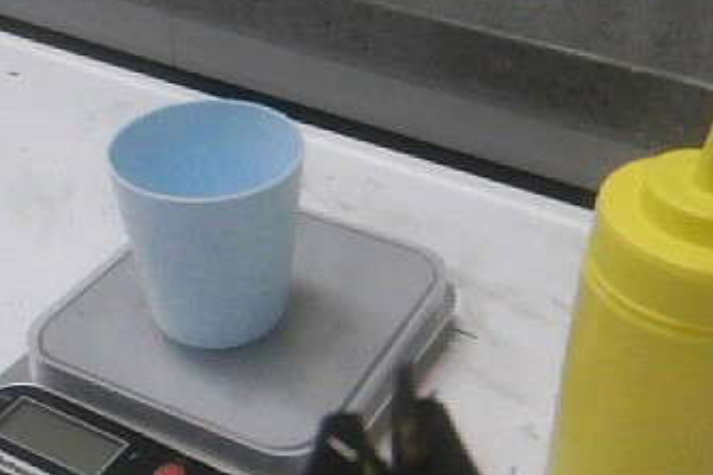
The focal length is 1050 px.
For the yellow bottle to get to the scale located at <125, 452>, it must be dragged across the image to the left.
In terms of distance from the viewer, the cup is, compared with the yellow bottle, farther.
Relative to the yellow bottle, the cup is on the left in the image.
Considering only the image's vertical axis, the way the cup lies from the yellow bottle is up.
The vertical direction in the picture that takes the scale located at <125, 452> to the cup is up.
